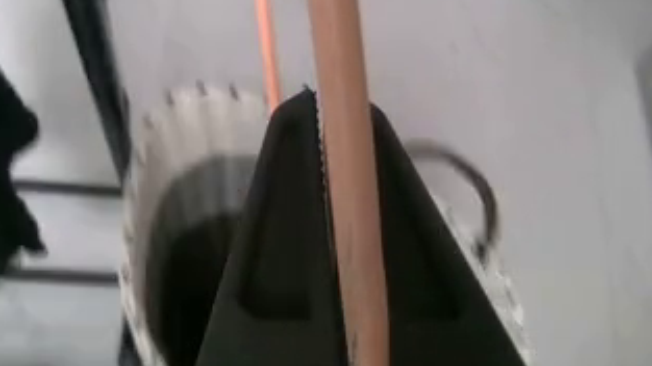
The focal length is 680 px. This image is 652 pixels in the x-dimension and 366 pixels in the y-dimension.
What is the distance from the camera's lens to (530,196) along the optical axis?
4.115ft

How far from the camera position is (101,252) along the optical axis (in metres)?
1.064

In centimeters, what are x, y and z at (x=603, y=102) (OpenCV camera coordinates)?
(53.3, -15.7, 134.9)

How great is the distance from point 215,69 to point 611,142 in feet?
2.488

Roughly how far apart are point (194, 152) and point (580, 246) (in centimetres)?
75.7

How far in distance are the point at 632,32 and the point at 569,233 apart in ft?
1.561

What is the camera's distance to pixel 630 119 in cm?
135.0

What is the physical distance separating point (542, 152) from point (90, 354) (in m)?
0.863

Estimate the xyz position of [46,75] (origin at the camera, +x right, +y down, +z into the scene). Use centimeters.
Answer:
(-49.1, -18.7, 113.6)

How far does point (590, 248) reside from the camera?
4.083 feet

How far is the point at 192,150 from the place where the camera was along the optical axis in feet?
2.632

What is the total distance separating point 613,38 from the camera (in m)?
1.404

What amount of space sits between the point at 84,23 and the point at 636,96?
47.66 inches

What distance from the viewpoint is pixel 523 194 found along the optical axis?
4.112ft

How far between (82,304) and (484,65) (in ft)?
2.787

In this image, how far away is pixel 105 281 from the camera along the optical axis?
1055mm

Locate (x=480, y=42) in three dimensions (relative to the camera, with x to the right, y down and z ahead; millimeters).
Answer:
(298, -276, 1336)

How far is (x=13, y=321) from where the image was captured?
1007mm
